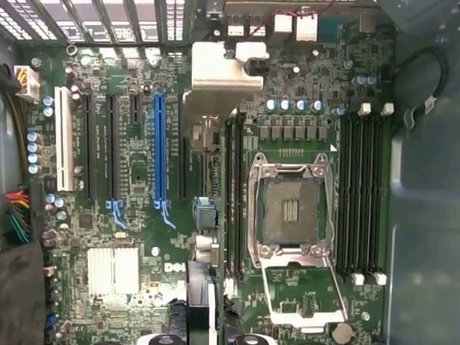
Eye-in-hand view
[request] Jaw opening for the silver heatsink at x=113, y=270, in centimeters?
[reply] 4.4cm.
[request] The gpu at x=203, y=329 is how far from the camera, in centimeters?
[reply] 13.1cm.
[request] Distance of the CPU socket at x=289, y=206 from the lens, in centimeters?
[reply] 30.1cm.
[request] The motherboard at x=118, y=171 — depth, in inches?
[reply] 11.7in.
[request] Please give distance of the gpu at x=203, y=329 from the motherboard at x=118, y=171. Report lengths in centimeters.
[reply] 19.4cm.
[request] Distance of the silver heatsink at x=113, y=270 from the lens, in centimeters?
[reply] 29.6cm.
